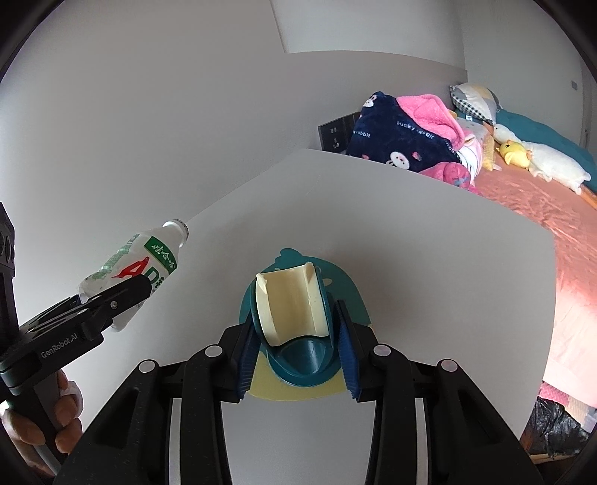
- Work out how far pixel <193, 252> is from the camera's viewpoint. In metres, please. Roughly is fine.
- The depth is 0.29 m.
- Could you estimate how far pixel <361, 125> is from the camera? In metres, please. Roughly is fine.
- Roughly 0.46 m.
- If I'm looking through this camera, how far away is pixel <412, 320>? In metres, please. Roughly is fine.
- That's 0.16 m.
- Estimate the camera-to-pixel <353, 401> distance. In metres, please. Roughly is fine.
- Around 0.13 m.
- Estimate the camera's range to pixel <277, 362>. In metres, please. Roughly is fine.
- The depth is 0.10 m.
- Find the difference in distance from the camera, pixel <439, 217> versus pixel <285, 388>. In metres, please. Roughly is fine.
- About 0.13 m further away.
